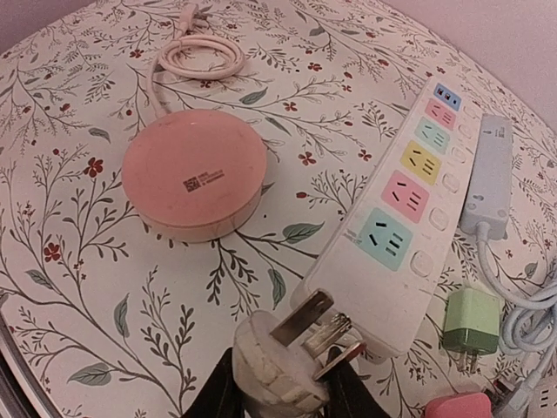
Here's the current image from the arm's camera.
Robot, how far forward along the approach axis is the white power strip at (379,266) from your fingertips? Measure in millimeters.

Roughly 80 millimeters.

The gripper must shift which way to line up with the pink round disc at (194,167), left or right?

Left.

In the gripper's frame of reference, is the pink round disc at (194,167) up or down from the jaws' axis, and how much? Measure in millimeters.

32 millimeters up.

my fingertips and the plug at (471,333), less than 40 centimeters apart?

Yes.

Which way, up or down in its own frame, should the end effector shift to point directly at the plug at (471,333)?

Down.

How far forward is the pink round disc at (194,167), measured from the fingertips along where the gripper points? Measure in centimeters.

Roughly 11.8 centimeters.

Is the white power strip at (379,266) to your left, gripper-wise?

No.

